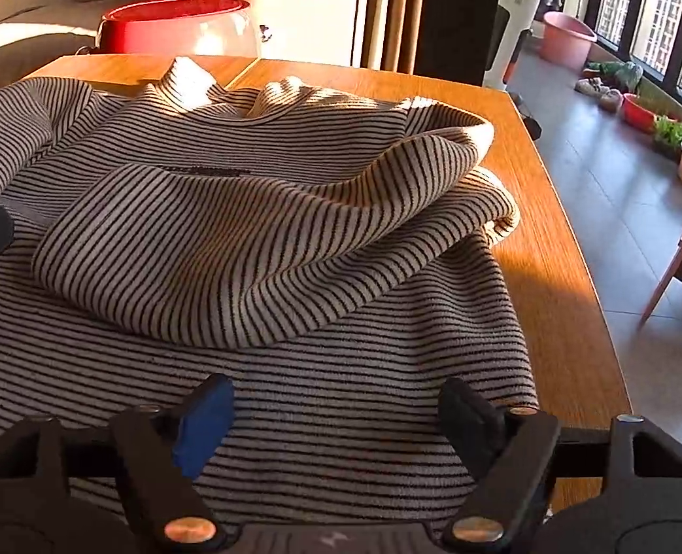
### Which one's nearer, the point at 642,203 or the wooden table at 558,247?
The wooden table at 558,247 is closer.

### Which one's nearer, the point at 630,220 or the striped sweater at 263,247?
The striped sweater at 263,247 is closer.

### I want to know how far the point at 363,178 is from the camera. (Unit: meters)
I'd estimate 0.203 meters.

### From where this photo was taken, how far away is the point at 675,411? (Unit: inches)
Depth: 33.6 inches.

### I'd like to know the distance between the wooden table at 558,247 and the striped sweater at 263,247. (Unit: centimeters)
The distance is about 17.5 centimeters.

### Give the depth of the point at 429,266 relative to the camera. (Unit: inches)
I'd say 8.6 inches.

